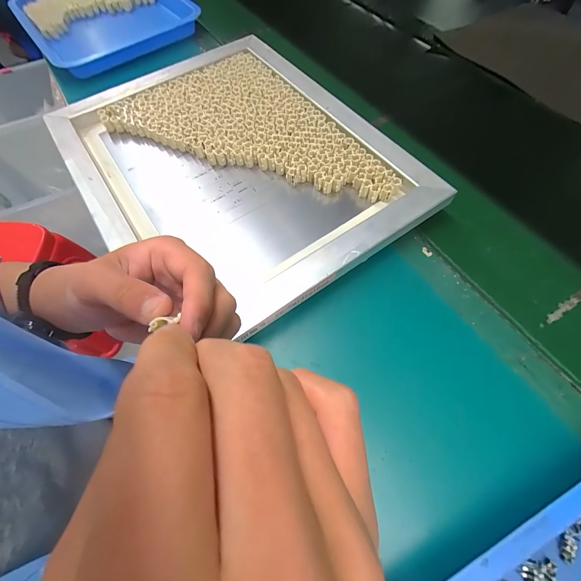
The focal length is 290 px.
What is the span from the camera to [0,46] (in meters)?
1.75

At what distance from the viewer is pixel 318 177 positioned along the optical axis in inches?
15.92

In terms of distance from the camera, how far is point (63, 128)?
45.7 centimetres

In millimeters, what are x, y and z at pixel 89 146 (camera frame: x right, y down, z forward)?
(-331, -238, 470)

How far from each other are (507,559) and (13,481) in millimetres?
367

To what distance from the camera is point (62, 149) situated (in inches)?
17.23

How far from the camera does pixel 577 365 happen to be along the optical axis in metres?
0.33

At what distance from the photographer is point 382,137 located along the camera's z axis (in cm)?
43.6

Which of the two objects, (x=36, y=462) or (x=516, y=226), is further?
(x=516, y=226)

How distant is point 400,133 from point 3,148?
5.071ft

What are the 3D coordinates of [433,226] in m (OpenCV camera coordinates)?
(0.210, -0.093, 0.418)

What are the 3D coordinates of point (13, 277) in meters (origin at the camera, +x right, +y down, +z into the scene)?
(-0.307, -0.015, 0.317)

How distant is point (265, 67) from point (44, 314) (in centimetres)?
53.5

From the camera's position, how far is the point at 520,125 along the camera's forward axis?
60.9cm

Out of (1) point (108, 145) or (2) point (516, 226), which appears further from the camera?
(1) point (108, 145)

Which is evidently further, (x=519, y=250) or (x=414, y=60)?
(x=414, y=60)

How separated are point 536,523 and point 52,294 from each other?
18.64 inches

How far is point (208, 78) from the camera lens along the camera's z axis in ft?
1.71

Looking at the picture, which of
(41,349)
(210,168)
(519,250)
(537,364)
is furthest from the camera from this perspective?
(210,168)

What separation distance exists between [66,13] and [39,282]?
2.940ft

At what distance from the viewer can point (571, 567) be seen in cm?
24.6

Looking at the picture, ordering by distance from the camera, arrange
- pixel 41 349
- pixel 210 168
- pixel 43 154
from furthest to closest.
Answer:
1. pixel 43 154
2. pixel 210 168
3. pixel 41 349

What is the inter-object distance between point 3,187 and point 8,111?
2.069 feet
